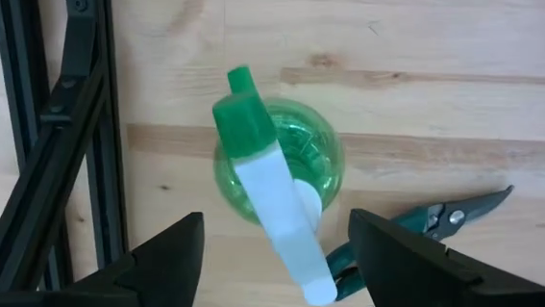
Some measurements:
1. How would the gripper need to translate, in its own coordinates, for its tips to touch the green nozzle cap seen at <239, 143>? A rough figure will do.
1 cm to the left, 3 cm up, 1 cm back
